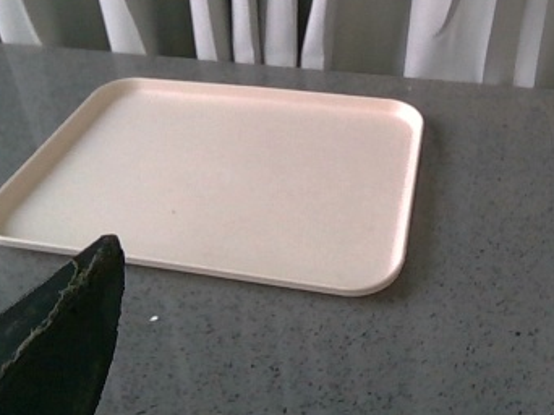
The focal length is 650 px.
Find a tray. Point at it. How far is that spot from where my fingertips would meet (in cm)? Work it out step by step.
Where the fingertips would meet: pixel (389, 258), depth ≈ 10.0 cm
Tray: pixel (282, 187), depth ≈ 50.0 cm
Forward = object depth - fingertip depth = 50.0 - 10.0 = 40.0 cm
Right of the fingertips ≈ -5.1 cm
Down from the fingertips ≈ 3.5 cm
Total distance = √(forward² + right² + down²) = √(40.0² + (-5.1)² + 3.5²) = 40.5 cm
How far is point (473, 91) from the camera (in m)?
0.623
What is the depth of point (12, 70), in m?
0.668
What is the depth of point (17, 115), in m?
0.595
